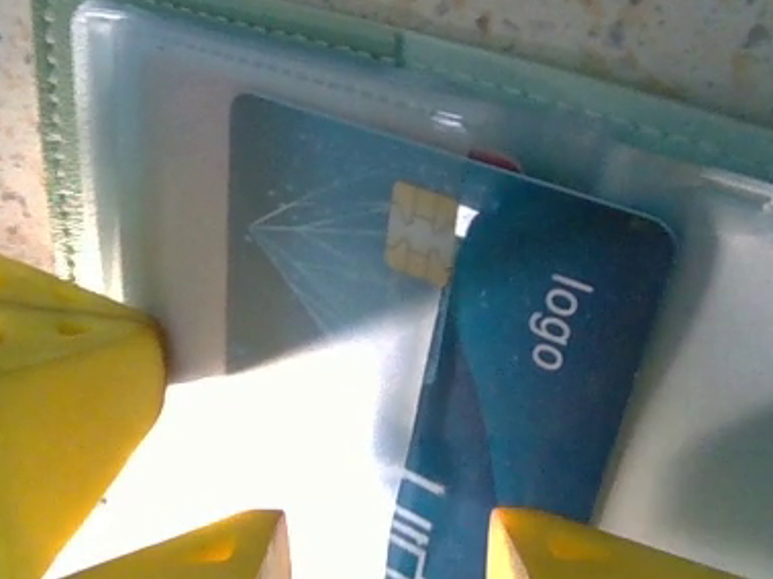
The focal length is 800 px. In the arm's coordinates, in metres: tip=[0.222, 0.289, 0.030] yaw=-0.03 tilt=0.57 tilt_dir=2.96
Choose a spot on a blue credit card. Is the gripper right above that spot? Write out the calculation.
Blue credit card: at (537, 429)
Where the gripper would land: (438, 492)
Gap right in the picture ≈ 0.013 m
Gap up in the picture ≈ 0.013 m
Picture right, in the arm's axes = (cos(yaw), sin(yaw)) = (cos(-0.03), sin(-0.03)) = (1.000, -0.030)
Picture up, in the arm's axes = (-sin(yaw), cos(yaw)) = (0.030, 1.000)
Move = gap right × picture right + gap up × picture up = 0.013 × (1.000, -0.030) + 0.013 × (0.030, 1.000) = (0.013, 0.013) m
Target = tip + move = (0.222, 0.289) + (0.013, 0.013) = (0.235, 0.302) m
Distance to move = √(0.013² + 0.013²) = 0.018 m
Lined up (within 0.02 m)? 0.018 < 0.02, so yes
